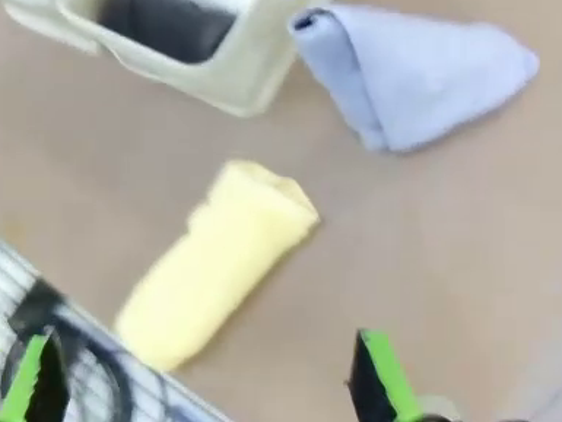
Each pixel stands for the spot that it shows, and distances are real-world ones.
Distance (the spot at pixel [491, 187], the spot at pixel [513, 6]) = 189 millimeters.
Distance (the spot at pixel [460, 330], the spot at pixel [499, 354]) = 46 millimeters.
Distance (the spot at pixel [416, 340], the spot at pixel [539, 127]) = 236 millimeters.
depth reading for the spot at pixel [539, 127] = 471 millimeters.
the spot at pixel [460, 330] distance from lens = 484 millimeters.
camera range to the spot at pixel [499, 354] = 467 millimeters.
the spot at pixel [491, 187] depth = 486 millimeters.
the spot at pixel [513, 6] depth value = 490 millimeters.
